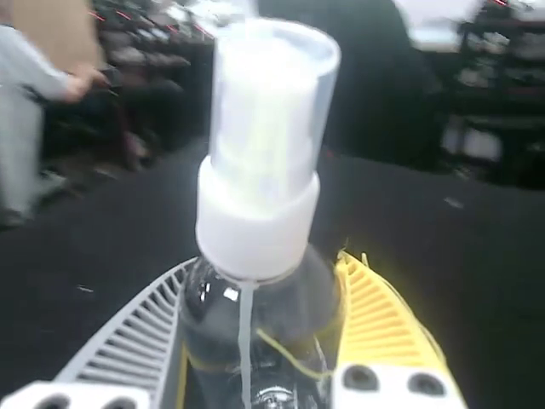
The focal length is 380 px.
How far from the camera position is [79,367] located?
81mm

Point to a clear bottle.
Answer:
(285, 336)

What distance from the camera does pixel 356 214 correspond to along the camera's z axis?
0.399m

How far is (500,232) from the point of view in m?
0.334

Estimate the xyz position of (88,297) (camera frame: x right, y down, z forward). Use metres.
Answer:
(-0.156, 0.081, 0.332)

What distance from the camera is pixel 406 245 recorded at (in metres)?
0.334

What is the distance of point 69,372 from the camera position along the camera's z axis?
7.8cm

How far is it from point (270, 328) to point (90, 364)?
0.040 m

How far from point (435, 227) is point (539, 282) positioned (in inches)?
3.78

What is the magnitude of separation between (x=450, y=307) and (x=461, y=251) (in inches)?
2.67

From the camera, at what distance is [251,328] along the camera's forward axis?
0.307 feet

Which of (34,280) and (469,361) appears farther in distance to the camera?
(34,280)

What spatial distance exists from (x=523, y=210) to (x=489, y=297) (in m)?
0.136

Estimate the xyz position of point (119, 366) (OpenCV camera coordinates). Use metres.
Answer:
(-0.033, 0.035, 0.084)

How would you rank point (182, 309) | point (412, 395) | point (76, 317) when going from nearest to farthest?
point (412, 395) < point (182, 309) < point (76, 317)

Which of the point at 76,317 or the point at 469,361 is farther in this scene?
the point at 76,317

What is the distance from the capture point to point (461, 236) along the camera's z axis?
0.335 metres

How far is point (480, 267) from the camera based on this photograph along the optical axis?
29.7cm
